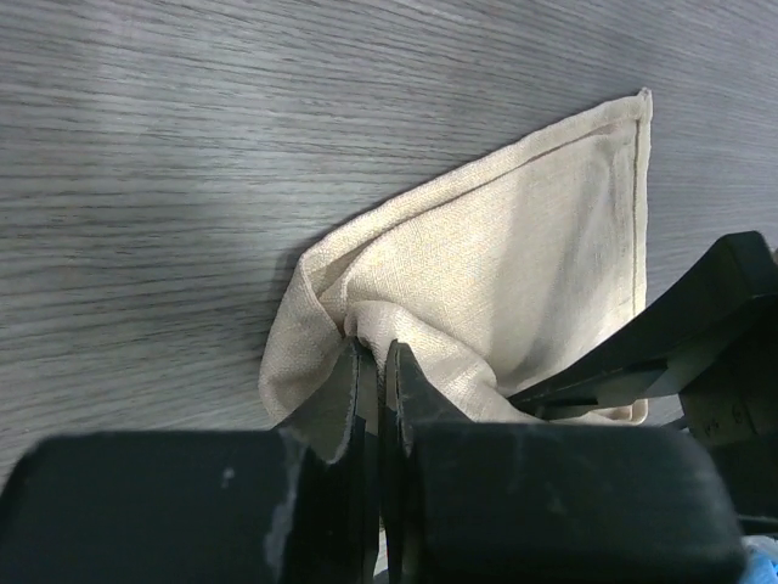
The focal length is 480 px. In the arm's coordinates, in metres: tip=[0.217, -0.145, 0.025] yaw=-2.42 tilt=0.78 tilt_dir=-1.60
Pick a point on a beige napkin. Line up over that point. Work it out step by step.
Beige napkin: pixel (503, 268)
Going straight down, the gripper lands at: (355, 336)
Offset right in the picture ≈ 0.068 m
Offset up in the picture ≈ 0.014 m
Picture right, in the arm's axes = (cos(yaw), sin(yaw)) = (cos(-2.42), sin(-2.42)) = (-0.751, -0.661)
Picture up, in the arm's axes = (-sin(yaw), cos(yaw)) = (0.661, -0.751)
Move = offset right * picture right + offset up * picture up = 0.068 * (-0.751, -0.661) + 0.014 * (0.661, -0.751) = (-0.042, -0.055) m
Target = tip + move = (0.217, -0.145) + (-0.042, -0.055) = (0.175, -0.200) m
Length of the move = sqrt((-0.042)^2 + (-0.055)^2) = 0.069 m
Lined up before the move (within 0.02 m)? 0.069 >= 0.02, so no
